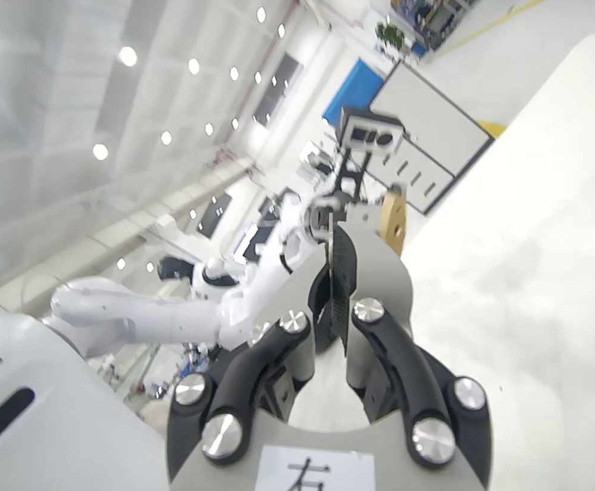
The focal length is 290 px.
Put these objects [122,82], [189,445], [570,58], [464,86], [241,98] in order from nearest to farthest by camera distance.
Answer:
1. [189,445]
2. [570,58]
3. [464,86]
4. [122,82]
5. [241,98]

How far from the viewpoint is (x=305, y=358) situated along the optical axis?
8.5 cm

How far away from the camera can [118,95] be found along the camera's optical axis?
3429 millimetres

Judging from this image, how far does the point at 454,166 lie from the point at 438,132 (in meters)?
0.249

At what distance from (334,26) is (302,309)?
22.404ft

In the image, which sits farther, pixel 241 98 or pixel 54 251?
pixel 241 98

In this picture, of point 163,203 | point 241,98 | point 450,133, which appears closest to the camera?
point 450,133

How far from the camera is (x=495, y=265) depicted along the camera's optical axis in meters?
0.354

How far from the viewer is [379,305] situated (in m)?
0.084

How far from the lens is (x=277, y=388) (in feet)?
0.257

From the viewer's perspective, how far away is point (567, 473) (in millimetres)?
174

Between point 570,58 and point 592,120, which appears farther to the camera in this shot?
point 570,58

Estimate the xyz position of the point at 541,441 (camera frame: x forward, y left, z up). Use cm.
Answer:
(20.3, -19.4, -15.7)

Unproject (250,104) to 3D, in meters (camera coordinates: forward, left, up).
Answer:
(5.826, 0.921, 2.862)

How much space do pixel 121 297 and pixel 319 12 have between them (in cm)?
640.6

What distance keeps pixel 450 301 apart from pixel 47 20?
12.040 feet

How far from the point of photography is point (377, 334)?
0.076 m

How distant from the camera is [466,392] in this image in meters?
0.065

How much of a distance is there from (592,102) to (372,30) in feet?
20.405

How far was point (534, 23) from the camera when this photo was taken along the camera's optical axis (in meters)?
2.204

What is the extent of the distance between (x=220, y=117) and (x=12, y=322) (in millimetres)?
5776

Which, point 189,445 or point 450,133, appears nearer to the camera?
point 189,445

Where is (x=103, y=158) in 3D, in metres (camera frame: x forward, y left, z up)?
(3.802, 2.532, 1.139)
